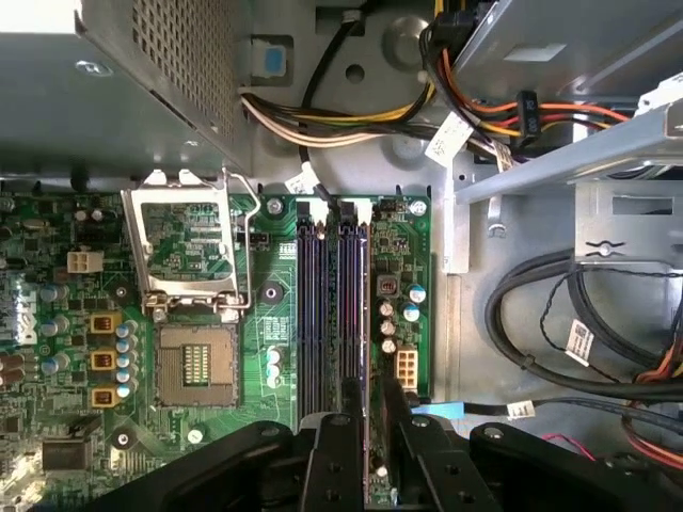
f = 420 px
Input: Is the open CPU socket small enough across to fit between gripper fingers set to 6.7cm?
Output: Yes.
Input: To put the grey power supply at the open CPU socket, which way in the frame must it move? Answer with up or down.
Output: down
Input: Does sliding the grey power supply across to the open CPU socket bring it closer to the camera or take it farther from the camera?
Output: farther
